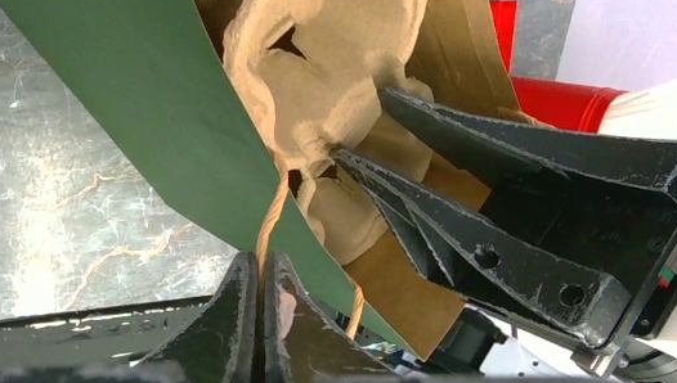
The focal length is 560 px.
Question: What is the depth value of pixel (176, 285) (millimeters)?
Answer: Somewhere near 488 millimeters.

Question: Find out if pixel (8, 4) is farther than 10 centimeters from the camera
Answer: yes

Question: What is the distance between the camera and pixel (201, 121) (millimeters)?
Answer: 219 millimeters or so.

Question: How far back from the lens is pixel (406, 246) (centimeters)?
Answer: 27.0 centimeters.

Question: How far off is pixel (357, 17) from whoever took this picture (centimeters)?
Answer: Maybe 24.6 centimeters.

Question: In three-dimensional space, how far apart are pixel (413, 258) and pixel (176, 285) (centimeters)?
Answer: ~28.7 centimeters

